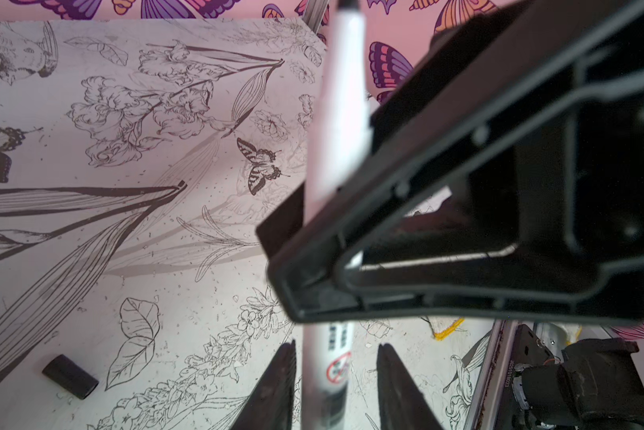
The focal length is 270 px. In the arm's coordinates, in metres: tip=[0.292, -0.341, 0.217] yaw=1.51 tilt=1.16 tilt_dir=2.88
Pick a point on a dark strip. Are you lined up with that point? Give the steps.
Dark strip: pixel (70, 376)
Where the gripper would land if lowered vertically: (334, 360)
Gap right in the image ≈ -0.125 m
Gap up in the image ≈ 0.009 m, after correcting for the viewing angle (in raw pixels, the point is below the landing spot)
Image right, in the arm's axes = (cos(yaw), sin(yaw)) = (cos(1.51), sin(1.51)) = (0.061, 0.998)
Image up, in the arm's axes = (-sin(yaw), cos(yaw)) = (-0.998, 0.061)
Move = gap right · image right + gap up · image up = -0.125 · (0.061, 0.998) + 0.009 · (-0.998, 0.061) = (-0.017, -0.124) m
Goal = tip + move = (0.292, -0.341) + (-0.017, -0.124) = (0.275, -0.465) m
Length of the move = √((-0.017)² + (-0.124)²) = 0.125 m
Lined up (within 0.02 m)? 0.125 ≥ 0.02, so no
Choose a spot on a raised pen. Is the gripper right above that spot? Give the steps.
Raised pen: pixel (340, 118)
Where the gripper would land if lowered vertically: (334, 360)
Gap right in the image ≈ -0.029 m, after correcting for the viewing angle (in raw pixels, the point is right of the landing spot)
Gap up in the image ≈ 0.029 m
Image right, in the arm's axes = (cos(yaw), sin(yaw)) = (cos(1.51), sin(1.51)) = (0.061, 0.998)
Image up, in the arm's axes = (-sin(yaw), cos(yaw)) = (-0.998, 0.061)
Move = gap right · image right + gap up · image up = -0.029 · (0.061, 0.998) + 0.029 · (-0.998, 0.061) = (-0.031, -0.027) m
Goal = tip + move = (0.292, -0.341) + (-0.031, -0.027) = (0.261, -0.368) m
Length of the move = √((-0.031)² + (-0.027)²) = 0.041 m
Lined up (within 0.02 m)? 0.041 ≥ 0.02, so no
